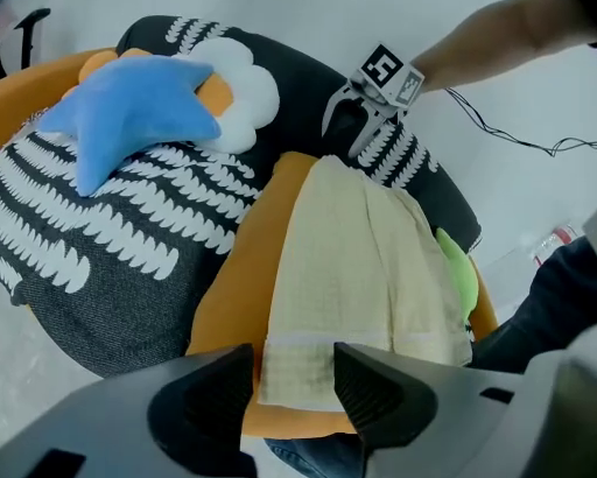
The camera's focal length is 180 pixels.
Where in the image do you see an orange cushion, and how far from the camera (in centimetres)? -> (224, 302), 14.3 centimeters
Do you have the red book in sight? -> no
